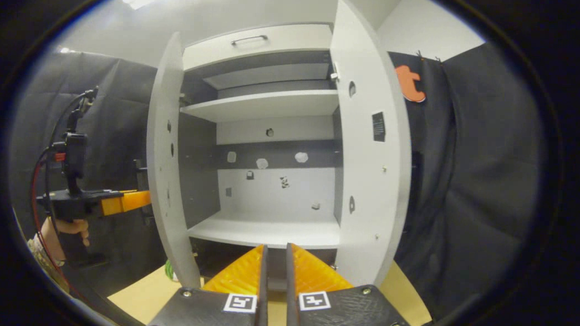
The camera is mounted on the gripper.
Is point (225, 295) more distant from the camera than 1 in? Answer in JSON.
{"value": true}
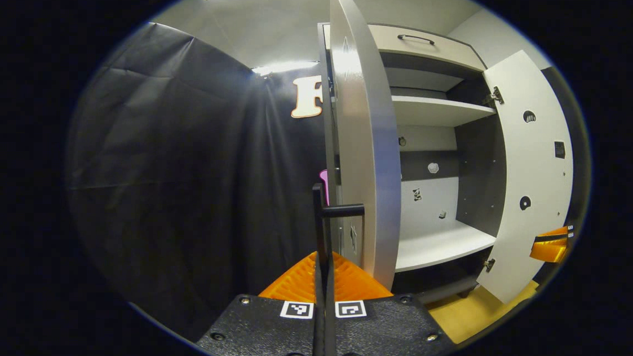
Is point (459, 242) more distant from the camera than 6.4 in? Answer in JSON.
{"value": true}
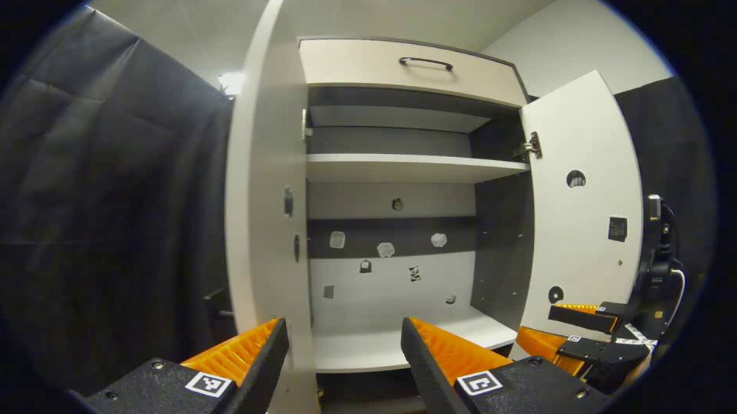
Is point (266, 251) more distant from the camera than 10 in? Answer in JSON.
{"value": false}
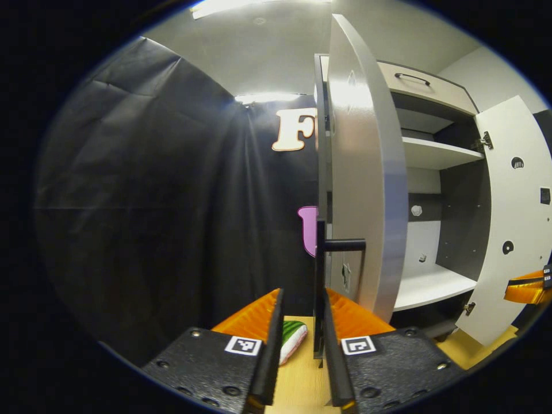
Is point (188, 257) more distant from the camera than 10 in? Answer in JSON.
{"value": true}
